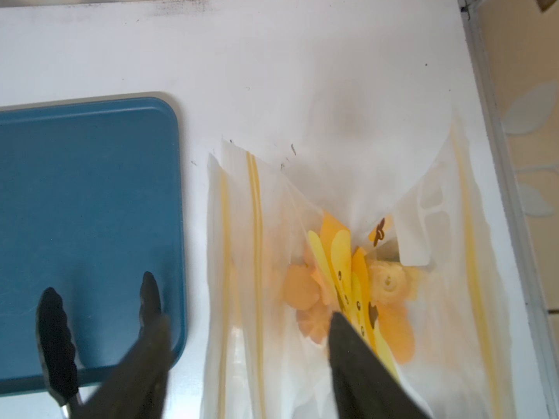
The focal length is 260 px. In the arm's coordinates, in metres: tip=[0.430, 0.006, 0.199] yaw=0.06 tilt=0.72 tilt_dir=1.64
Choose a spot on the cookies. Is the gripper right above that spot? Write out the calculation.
Cookies: at (301, 291)
Where the gripper would land: (248, 281)
Gap right in the picture: about 0.053 m
Gap up in the picture: about -0.008 m
Picture right, in the arm's axes = (cos(yaw), sin(yaw)) = (cos(0.06), sin(0.06)) = (0.998, 0.060)
Picture up, in the arm's axes = (-sin(yaw), cos(yaw)) = (-0.060, 0.998)
Move = gap right * picture right + gap up * picture up = 0.053 * (0.998, 0.060) + (-0.008) * (-0.060, 0.998) = (0.053, -0.005) m
New position = tip + move = (0.430, 0.006) + (0.053, -0.005) = (0.483, 0.001) m
Length of the move = sqrt(0.053^2 + (-0.005)^2) = 0.053 m
Lined up (within 0.02 m)? 0.053 >= 0.02, so no
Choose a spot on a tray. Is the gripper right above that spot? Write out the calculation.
Tray: at (7, 194)
Where the gripper would land: (248, 281)
Gap right in the picture: about -0.269 m
Gap up in the picture: about 0.083 m
Picture right, in the arm's axes = (cos(yaw), sin(yaw)) = (cos(0.06), sin(0.06)) = (0.998, 0.060)
Picture up, in the arm's axes = (-sin(yaw), cos(yaw)) = (-0.060, 0.998)
Move = gap right * picture right + gap up * picture up = -0.269 * (0.998, 0.060) + 0.083 * (-0.060, 0.998) = (-0.273, 0.067) m
New position = tip + move = (0.430, 0.006) + (-0.273, 0.067) = (0.157, 0.073) m
Length of the move = sqrt((-0.273)^2 + 0.067^2) = 0.281 m
Lined up (within 0.02 m)? 0.281 >= 0.02, so no
